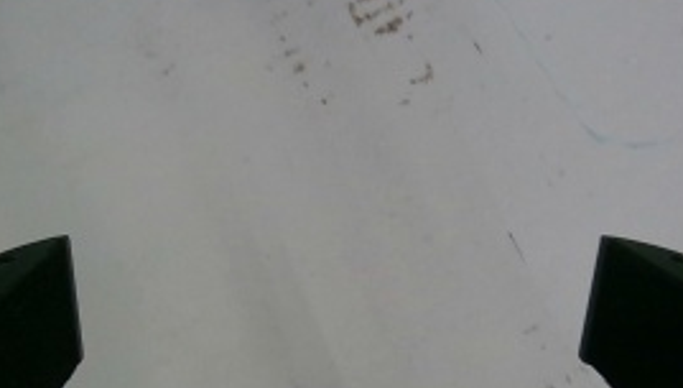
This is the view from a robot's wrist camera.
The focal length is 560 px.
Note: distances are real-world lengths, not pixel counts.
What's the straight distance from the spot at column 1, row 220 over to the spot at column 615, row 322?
26.3 cm
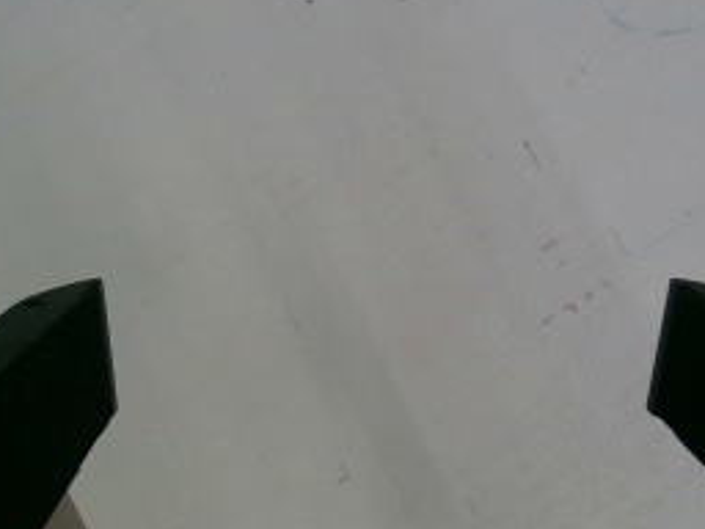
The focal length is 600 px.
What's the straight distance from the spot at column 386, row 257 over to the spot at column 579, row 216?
8.5 cm
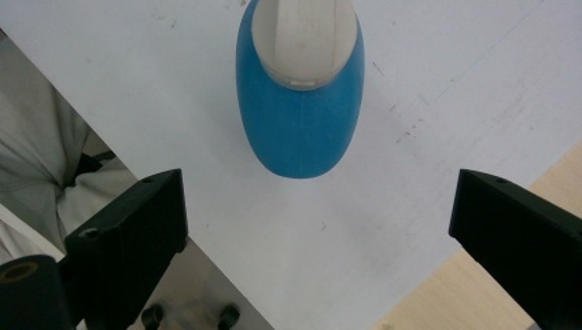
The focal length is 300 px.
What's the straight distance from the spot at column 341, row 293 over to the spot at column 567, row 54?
31.3 cm
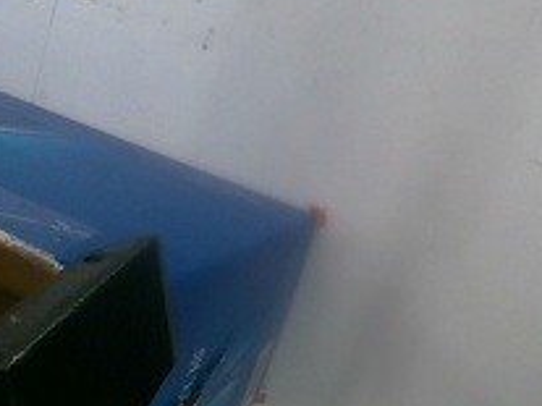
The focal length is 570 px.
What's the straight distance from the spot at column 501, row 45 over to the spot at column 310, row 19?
8.6 cm
